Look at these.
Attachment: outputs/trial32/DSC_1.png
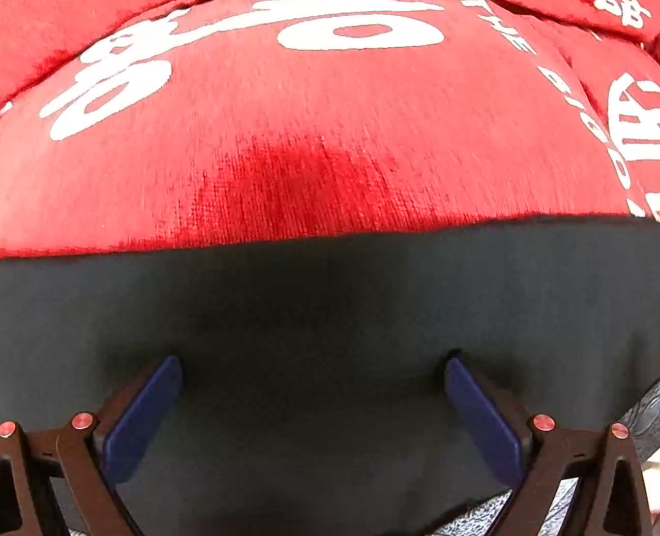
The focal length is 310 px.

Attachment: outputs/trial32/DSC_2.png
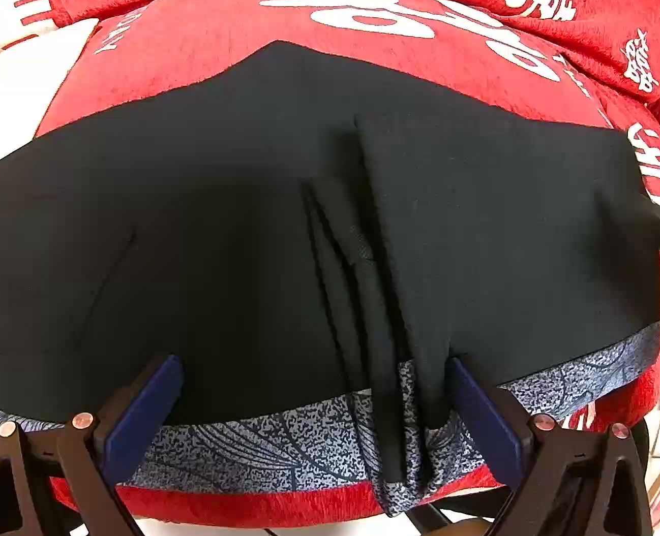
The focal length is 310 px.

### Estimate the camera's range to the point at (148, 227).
The point at (148, 227) has a depth from the camera of 11.0 centimetres.

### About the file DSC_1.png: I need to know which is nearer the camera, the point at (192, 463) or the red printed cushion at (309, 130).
From the camera's viewpoint, the closer of the point at (192, 463) and the red printed cushion at (309, 130) is the point at (192, 463).

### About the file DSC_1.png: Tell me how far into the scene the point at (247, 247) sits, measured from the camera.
The point at (247, 247) is at a depth of 11.7 centimetres.

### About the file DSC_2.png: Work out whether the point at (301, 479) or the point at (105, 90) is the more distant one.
In terms of distance to the camera, between the point at (301, 479) and the point at (105, 90) the larger belongs to the point at (105, 90).

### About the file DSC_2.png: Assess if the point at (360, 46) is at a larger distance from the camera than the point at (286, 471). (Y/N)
Y.

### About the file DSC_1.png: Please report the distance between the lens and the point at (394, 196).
The estimated depth of the point at (394, 196) from the camera is 13.3 centimetres.

